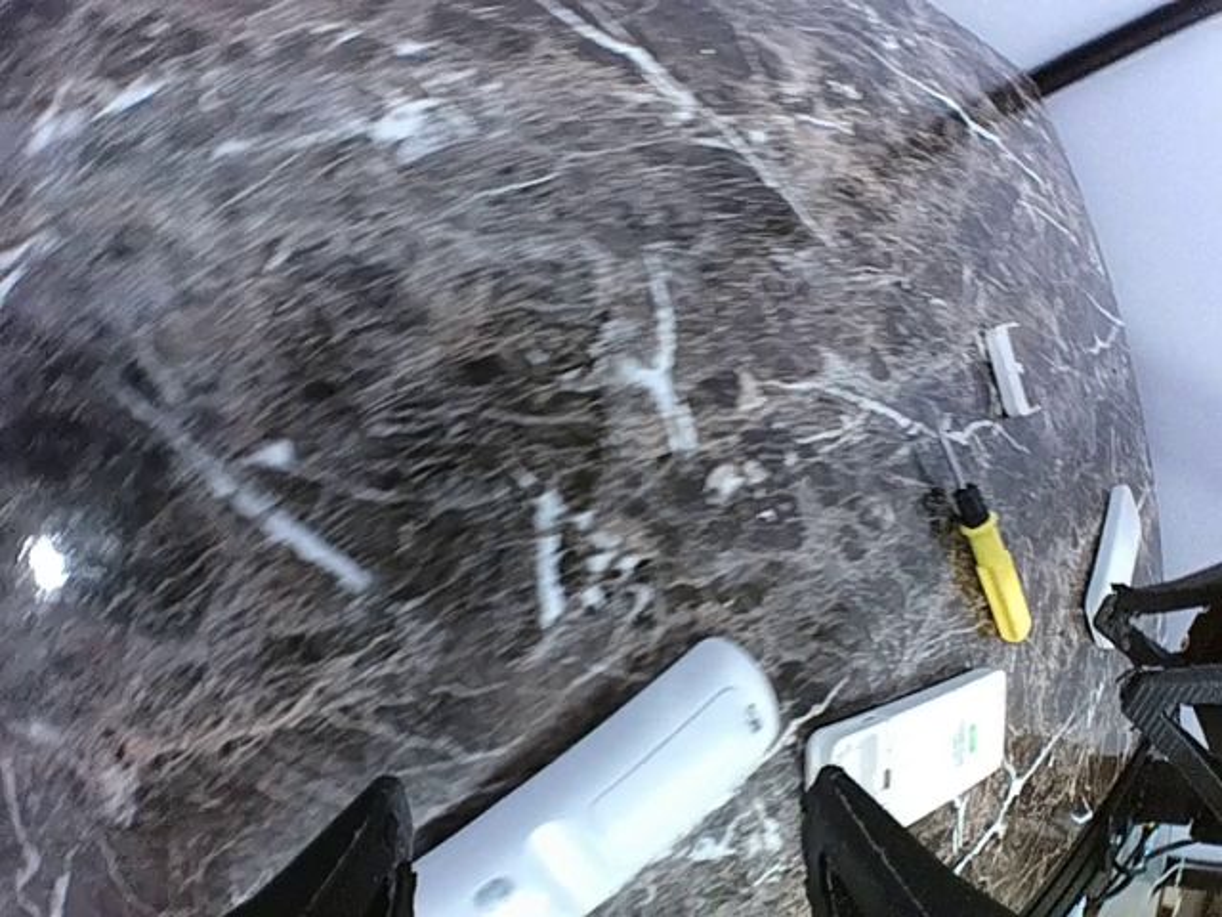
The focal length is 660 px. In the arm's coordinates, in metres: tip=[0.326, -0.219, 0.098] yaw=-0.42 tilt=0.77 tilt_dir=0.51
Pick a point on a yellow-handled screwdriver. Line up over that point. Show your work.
Yellow-handled screwdriver: pixel (982, 526)
Going straight down, the gripper lands at: (448, 710)
Offset right in the image ~ 0.251 m
Offset up in the image ~ 0.052 m
Image right, in the arm's axes = (cos(yaw), sin(yaw)) = (cos(-0.42), sin(-0.42)) = (0.913, -0.408)
Image up, in the arm's axes = (-sin(yaw), cos(yaw)) = (0.408, 0.913)
Move = offset right * image right + offset up * image up = 0.251 * (0.913, -0.408) + 0.052 * (0.408, 0.913) = (0.250, -0.055) m
Target = tip + move = (0.326, -0.219) + (0.250, -0.055) = (0.576, -0.274) m
Length of the move = sqrt(0.250**2 + (-0.055)**2) = 0.256 m
Already lined up (within 0.02 m)? 0.256 >= 0.02, so no
